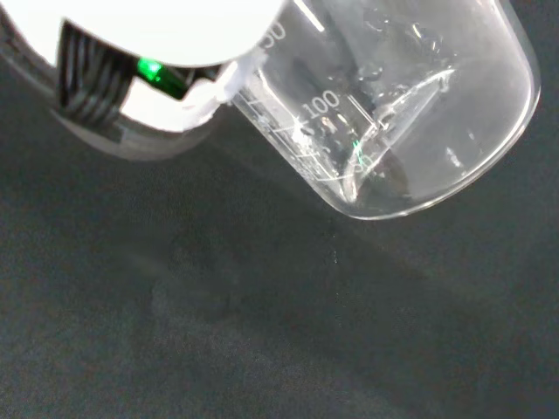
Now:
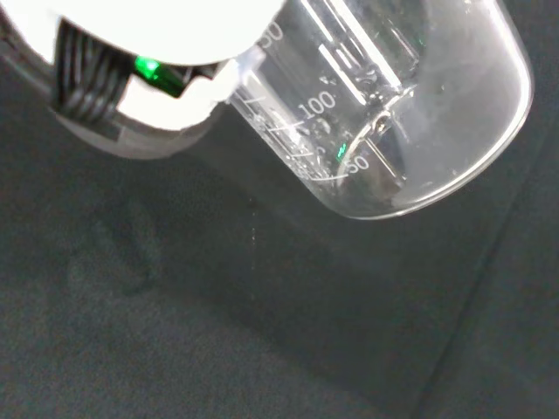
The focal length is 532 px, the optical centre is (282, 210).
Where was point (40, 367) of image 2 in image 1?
[127, 396]
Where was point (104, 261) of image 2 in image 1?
[185, 286]
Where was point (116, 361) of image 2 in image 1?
[201, 392]
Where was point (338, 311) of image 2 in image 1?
[439, 341]
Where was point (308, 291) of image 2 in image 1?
[402, 319]
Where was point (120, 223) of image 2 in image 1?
[199, 249]
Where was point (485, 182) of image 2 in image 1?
out of view
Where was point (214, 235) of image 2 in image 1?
[293, 258]
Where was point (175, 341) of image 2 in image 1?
[261, 372]
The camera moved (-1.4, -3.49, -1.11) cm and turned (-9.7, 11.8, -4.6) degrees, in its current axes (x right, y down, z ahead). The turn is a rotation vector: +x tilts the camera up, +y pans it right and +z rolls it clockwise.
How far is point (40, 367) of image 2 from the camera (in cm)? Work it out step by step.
Match in image 1: (127, 396)
Lens distortion: small
Without the rotation = (127, 396) rotated by (9.7, -11.8, 4.6) degrees = (-3, 293)
Shift in y = 293 - 367 = -74 px
Pixels from centre = 293 - 210 = 83 px
Depth = (focal length * move down - pixels from centre * move ahead) / shift = (532 * (-3.49) - 83 * (-1.11)) / (-74) = (-1856.68 - (-92.13)) / (-74) = -1764.55 / (-74) = 23.8 cm
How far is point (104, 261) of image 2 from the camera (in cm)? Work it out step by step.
Match in image 1: (185, 286)
Lens distortion: small
Without the rotation = (185, 286) rotated by (9.7, -11.8, 4.6) degrees = (64, 184)
Shift in y = 184 - 261 = -77 px
Pixels from centre = 184 - 210 = -26 px
Depth = (focal length * move down - pixels from centre * move ahead) / shift = (532 * (-3.49) - (-26) * (-1.11)) / (-77) = (-1856.68 - 28.86) / (-77) = -1885.54 / (-77) = 24.5 cm
